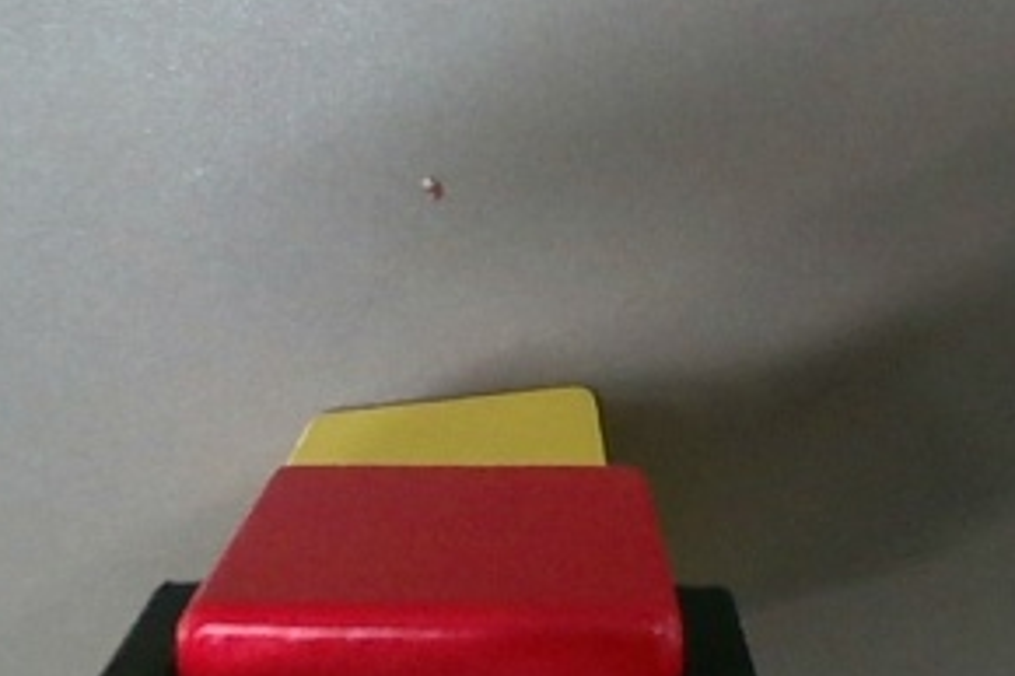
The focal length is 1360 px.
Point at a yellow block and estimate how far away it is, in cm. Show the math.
Position in the image: (509, 429)
Opposite edges: (309, 425), (600, 425)
Size in pixels = 600 - 309 = 291 px
Physical size ≈ 4.9 cm
Depth = focal length * physical size / size in pixels = 1360 * 4.9 / 291 = 22.9 cm
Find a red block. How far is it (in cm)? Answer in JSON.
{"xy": [432, 656], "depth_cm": 12.9}
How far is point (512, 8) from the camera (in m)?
0.226
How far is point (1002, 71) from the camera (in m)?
0.227
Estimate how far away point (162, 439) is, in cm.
23.4
